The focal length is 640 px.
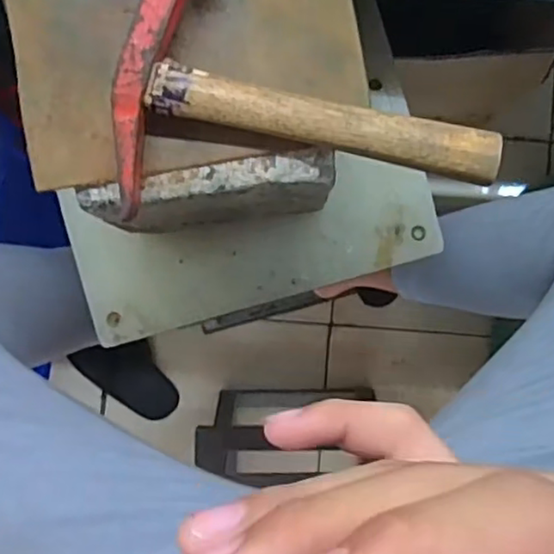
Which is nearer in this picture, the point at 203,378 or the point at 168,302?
the point at 168,302

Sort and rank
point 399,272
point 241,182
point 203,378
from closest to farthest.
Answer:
1. point 241,182
2. point 399,272
3. point 203,378

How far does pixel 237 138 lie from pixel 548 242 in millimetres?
299

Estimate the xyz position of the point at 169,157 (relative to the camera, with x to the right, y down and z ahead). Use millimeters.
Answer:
(-58, -66, 359)

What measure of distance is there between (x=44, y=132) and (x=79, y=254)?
15.9 centimetres

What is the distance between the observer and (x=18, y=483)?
384 mm

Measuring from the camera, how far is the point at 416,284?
651 millimetres

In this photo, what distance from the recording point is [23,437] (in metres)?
0.389

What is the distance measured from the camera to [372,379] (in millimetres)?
1177

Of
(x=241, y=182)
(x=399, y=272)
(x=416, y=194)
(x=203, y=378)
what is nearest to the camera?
(x=241, y=182)

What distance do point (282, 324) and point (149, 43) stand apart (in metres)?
0.867

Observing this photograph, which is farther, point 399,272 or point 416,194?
point 399,272

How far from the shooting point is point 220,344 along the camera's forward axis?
116.5 cm

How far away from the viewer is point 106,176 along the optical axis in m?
0.359

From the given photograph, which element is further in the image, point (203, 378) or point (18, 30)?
point (203, 378)

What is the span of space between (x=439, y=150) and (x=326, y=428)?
0.700 feet

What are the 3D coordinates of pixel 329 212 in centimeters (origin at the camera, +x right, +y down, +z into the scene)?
(4.3, -5.1, 50.0)

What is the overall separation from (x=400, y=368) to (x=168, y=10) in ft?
3.074

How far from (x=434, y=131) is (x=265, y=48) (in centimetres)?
10.6

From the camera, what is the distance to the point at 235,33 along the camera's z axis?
1.189 feet

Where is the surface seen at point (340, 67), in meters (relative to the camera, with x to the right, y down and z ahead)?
(0.037, -0.119, 0.361)

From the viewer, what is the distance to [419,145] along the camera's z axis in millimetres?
341

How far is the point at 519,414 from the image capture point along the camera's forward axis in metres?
0.410
